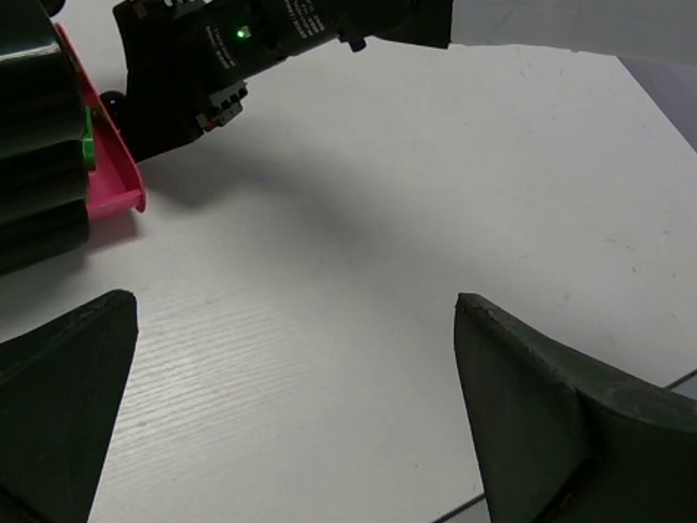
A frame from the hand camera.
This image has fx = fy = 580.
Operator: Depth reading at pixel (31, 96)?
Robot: 25.8 cm
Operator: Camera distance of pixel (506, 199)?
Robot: 58.1 cm
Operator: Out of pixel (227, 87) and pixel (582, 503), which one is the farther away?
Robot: Pixel (227, 87)
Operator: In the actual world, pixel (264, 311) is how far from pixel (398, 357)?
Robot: 11.1 cm
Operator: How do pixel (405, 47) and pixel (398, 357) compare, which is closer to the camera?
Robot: Pixel (398, 357)
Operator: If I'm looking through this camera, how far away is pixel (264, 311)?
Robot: 43.5 cm
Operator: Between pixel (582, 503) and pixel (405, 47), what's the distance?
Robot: 62.4 cm
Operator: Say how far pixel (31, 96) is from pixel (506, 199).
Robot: 44.4 cm
